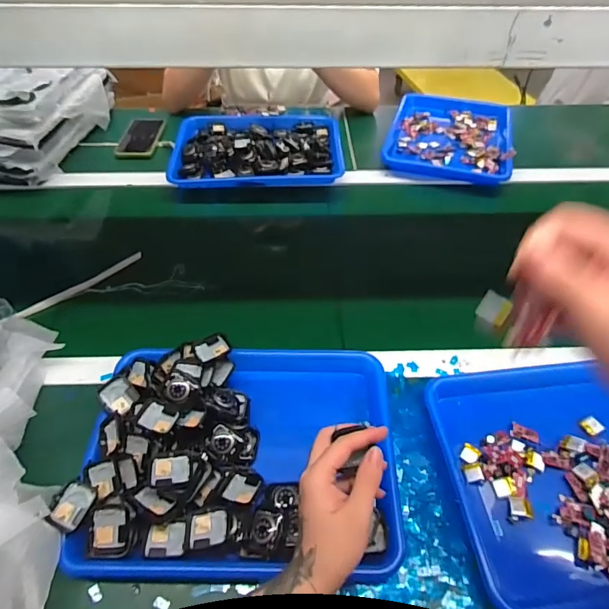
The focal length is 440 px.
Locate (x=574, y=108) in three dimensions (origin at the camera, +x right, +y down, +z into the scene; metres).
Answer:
(0.722, -0.525, 1.175)

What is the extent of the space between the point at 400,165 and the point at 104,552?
2.560 ft

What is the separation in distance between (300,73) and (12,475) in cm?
97.7

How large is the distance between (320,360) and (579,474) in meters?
0.31

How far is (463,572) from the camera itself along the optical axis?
1.413 feet

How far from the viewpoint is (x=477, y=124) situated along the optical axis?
957 millimetres

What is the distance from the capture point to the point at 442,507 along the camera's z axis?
1.515ft

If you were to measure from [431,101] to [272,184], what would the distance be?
473 mm

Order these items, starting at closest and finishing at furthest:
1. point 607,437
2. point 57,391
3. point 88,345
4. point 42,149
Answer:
point 607,437, point 57,391, point 88,345, point 42,149

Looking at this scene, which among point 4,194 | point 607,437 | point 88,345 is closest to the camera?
point 607,437

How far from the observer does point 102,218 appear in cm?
96.3

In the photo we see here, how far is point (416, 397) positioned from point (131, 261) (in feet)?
1.60

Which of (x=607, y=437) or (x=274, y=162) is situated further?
(x=274, y=162)

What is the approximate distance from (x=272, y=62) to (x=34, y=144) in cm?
65.3

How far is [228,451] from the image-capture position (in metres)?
0.48

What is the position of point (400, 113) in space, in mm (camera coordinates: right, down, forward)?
(219, -437, 1002)

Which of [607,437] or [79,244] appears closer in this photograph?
[607,437]

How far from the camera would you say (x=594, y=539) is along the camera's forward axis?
0.43 meters

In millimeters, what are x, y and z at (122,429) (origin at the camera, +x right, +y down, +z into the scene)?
(-194, 133, 467)

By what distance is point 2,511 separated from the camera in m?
0.38

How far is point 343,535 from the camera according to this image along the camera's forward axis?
352 millimetres

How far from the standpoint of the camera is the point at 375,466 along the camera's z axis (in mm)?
376
